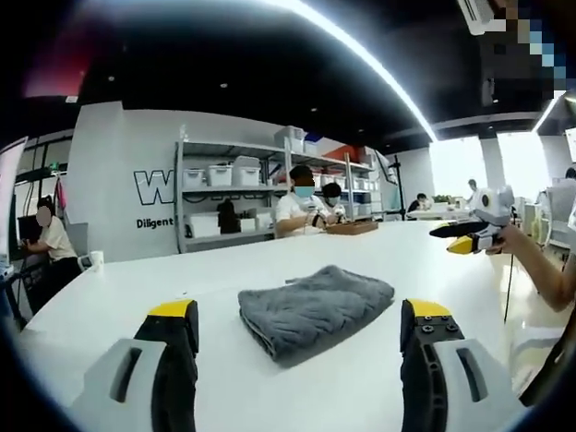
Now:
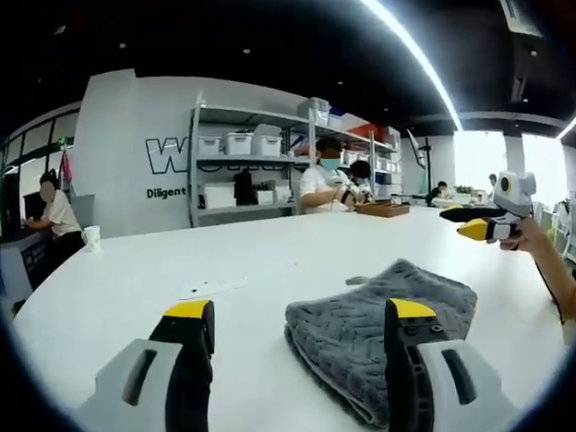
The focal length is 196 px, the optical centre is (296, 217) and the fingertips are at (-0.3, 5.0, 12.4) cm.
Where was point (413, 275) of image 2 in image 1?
[336, 275]
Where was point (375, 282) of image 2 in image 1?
[305, 280]
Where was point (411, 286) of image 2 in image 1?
[332, 282]
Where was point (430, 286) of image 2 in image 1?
[348, 282]
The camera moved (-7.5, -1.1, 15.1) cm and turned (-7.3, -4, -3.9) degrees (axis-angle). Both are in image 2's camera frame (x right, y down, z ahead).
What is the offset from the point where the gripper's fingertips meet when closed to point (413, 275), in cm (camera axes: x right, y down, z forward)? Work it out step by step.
Match in image 1: (336, 275)
Lens distortion: too large to triangulate
Depth by eye: about 25.8 cm
Right of the camera: about 18.2 cm
Down from the camera: about 9.2 cm
Offset = (right, down, depth) - fingertips = (18.2, 9.2, 25.8) - (-0.3, 5.0, 12.4) = (18.5, 4.2, 13.4) cm
Is that point where the fingertips would close? no
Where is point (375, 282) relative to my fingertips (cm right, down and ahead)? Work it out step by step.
Match in image 1: (305, 280)
Lens distortion: too large to triangulate
Depth by eye: about 26.1 cm
Right of the camera: about 11.6 cm
Down from the camera: about 9.6 cm
Offset = (right, down, depth) - fingertips = (11.6, 9.6, 26.1) - (-0.3, 5.0, 12.4) = (11.9, 4.6, 13.7) cm
Is that point where the fingertips would close? no
